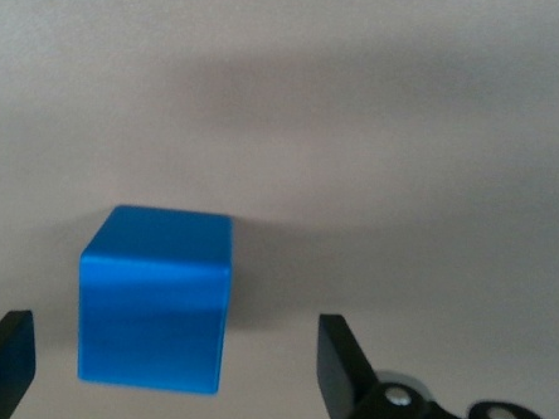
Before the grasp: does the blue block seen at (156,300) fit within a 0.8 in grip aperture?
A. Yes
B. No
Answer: B
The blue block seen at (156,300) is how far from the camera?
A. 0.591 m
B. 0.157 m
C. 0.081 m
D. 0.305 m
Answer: B
